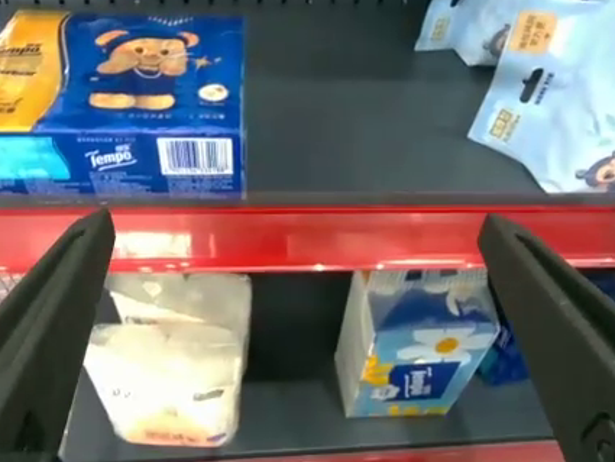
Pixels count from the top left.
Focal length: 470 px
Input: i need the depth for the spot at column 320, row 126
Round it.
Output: About 34 cm.
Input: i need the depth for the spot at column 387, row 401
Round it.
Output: About 59 cm.
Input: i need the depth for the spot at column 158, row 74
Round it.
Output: About 27 cm.
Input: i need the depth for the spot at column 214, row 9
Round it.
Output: About 49 cm.
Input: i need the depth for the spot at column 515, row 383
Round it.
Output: About 69 cm.
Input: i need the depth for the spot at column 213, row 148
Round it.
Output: About 25 cm.
